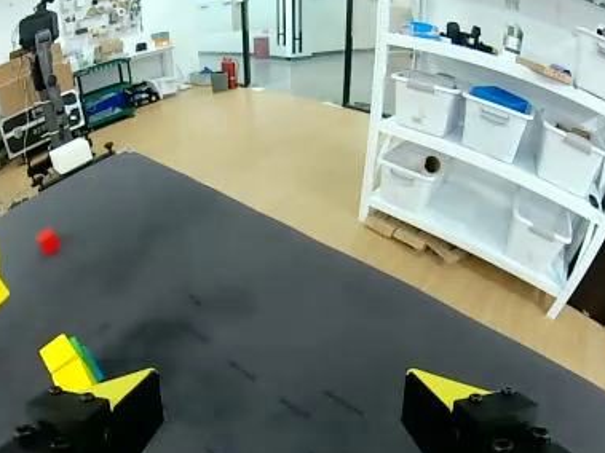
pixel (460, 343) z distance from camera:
33 cm
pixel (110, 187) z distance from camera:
61 cm
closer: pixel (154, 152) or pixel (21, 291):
Pixel (21, 291)
